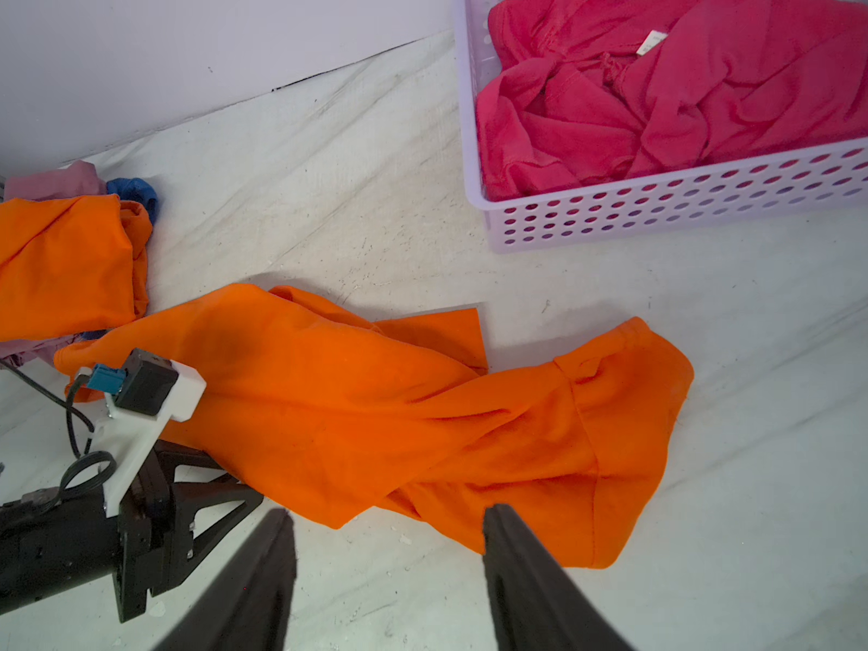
1. Does reaching the cloth @ (353, 414) mean moving the hand left or right?
From what I can see, left.
2. alignment move for the lilac plastic basket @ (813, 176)?
Move 27.2 cm right and 5.9 cm up.
3. how far do I still have to push forward to be even with the lilac plastic basket
Estimated 18.6 cm.
4. how far forward must the claw go to be level with the cloth @ (353, 414)
About 17.4 cm.
